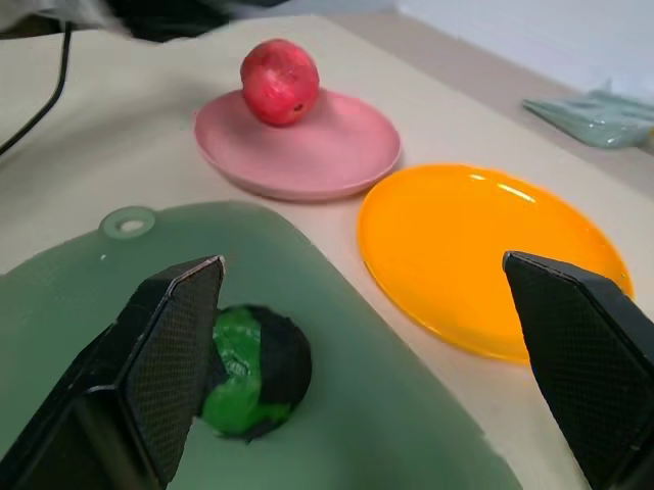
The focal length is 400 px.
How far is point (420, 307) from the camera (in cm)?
27.6
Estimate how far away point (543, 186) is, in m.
0.42
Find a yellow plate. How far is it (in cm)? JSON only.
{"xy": [439, 225], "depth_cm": 34.5}
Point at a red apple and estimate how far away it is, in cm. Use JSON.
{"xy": [280, 79], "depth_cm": 38.1}
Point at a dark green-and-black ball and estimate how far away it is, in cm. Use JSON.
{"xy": [260, 377], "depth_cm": 17.5}
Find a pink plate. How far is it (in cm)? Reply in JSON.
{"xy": [341, 148], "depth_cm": 41.8}
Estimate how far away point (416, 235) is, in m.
0.33
